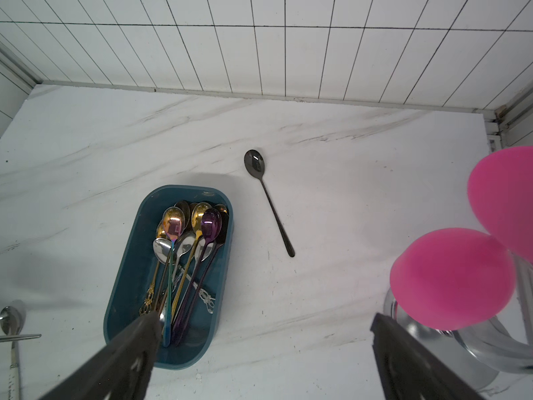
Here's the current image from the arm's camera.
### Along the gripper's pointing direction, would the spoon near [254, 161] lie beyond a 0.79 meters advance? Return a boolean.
false

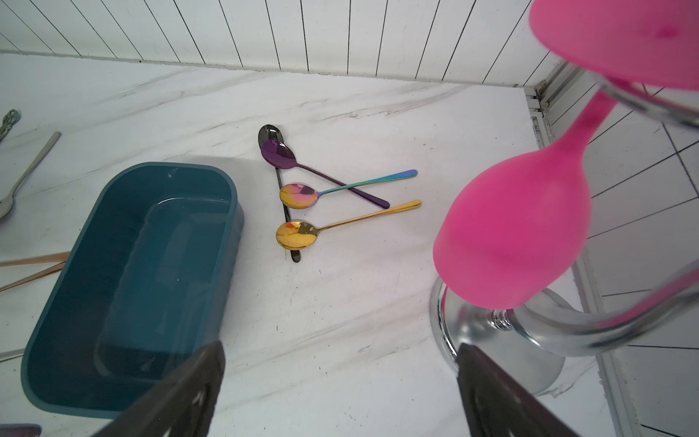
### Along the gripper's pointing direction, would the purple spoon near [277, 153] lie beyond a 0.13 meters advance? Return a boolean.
true

